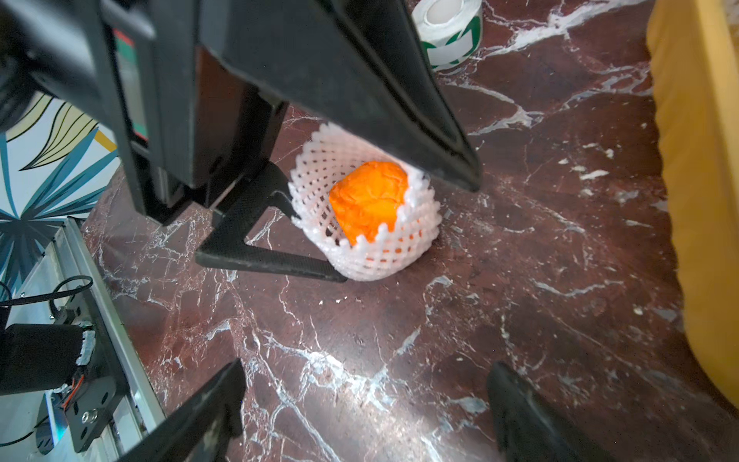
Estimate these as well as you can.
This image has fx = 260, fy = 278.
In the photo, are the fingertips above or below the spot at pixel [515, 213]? below
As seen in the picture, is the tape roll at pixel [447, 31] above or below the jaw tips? above
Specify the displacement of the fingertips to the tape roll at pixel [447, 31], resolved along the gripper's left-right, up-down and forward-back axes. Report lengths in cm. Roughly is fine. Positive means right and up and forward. [6, 12, 17]
